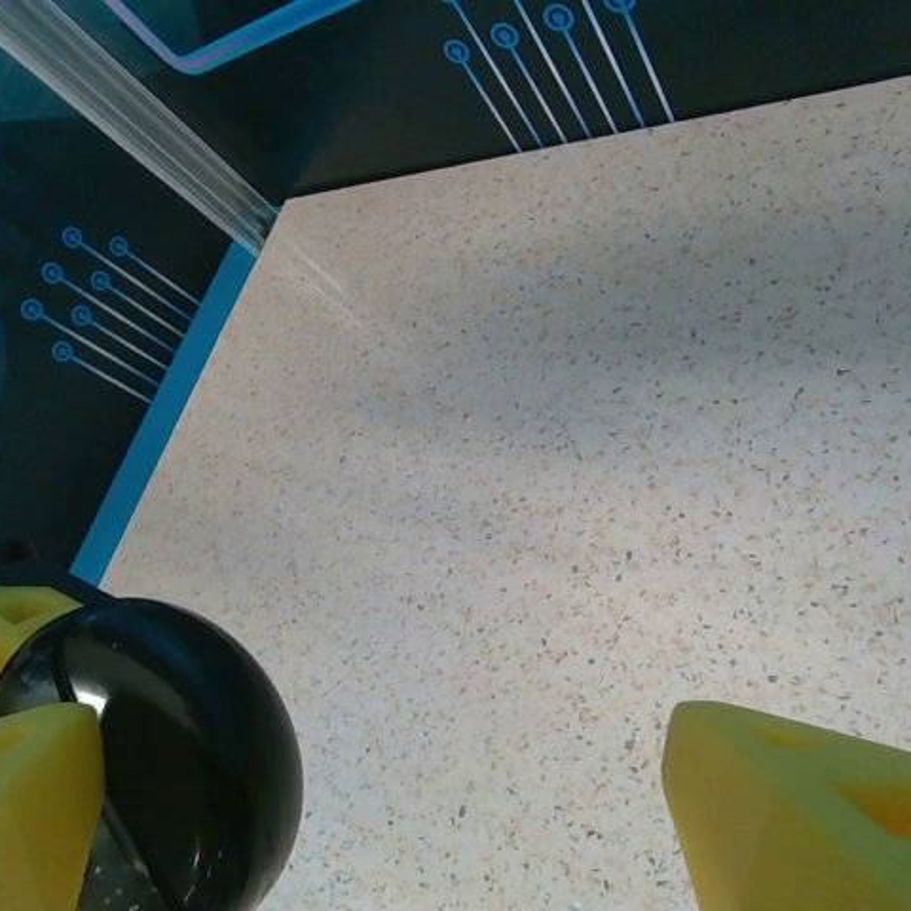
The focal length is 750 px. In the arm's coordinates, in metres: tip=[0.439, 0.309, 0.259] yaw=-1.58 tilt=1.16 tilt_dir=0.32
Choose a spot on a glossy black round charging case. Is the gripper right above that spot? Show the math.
Glossy black round charging case: at (169, 760)
Where the gripper would land: (801, 877)
Offset right in the image ≈ -0.022 m
Offset up in the image ≈ -0.002 m
Image right, in the arm's axes = (cos(yaw), sin(yaw)) = (cos(-1.58), sin(-1.58)) = (-0.009, -1.000)
Image up, in the arm's axes = (-sin(yaw), cos(yaw)) = (1.000, -0.009)
Move = offset right · image right + offset up · image up = -0.022 · (-0.009, -1.000) + (-0.002) · (1.000, -0.009) = (-0.002, 0.022) m
Target = tip + move = (0.439, 0.309) + (-0.002, 0.022) = (0.437, 0.331) m
Distance to move = √((-0.002)² + 0.022²) = 0.022 m
Lined up (within 0.02 m)? 0.022 ≥ 0.02, so no
